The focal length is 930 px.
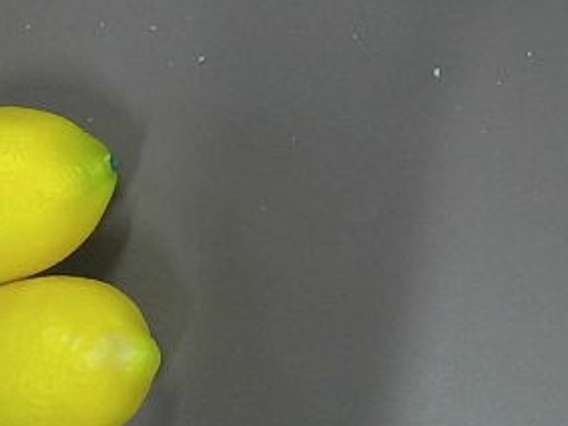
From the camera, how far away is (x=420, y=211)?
369 millimetres

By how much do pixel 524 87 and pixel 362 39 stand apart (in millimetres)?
68

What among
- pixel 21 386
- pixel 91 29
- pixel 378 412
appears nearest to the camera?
pixel 21 386

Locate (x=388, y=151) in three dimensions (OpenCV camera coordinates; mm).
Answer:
(42, -25, 372)

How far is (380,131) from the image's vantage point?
0.37 meters

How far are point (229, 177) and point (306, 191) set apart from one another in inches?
1.28

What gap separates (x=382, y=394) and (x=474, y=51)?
0.14 m

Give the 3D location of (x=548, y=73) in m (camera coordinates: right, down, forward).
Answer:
(0.104, -0.055, 0.354)

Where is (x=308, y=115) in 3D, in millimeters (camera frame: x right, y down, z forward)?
(10, -40, 380)

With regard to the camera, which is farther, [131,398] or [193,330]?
[193,330]

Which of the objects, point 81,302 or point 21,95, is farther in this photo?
point 21,95

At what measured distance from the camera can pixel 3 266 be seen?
364 mm

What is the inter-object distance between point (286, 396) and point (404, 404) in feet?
0.16

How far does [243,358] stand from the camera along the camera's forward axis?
0.39 meters

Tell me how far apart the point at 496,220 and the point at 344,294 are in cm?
6.9

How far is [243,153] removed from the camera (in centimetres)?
38.7

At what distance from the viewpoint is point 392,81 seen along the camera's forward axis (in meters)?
0.37

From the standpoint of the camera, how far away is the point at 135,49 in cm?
39.8

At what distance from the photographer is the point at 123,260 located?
0.40 m

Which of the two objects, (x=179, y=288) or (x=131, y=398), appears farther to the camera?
(x=179, y=288)

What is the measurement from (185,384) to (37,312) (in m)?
0.07

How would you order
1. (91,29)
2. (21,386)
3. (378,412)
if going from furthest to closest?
(91,29) → (378,412) → (21,386)

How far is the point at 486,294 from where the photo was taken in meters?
0.36
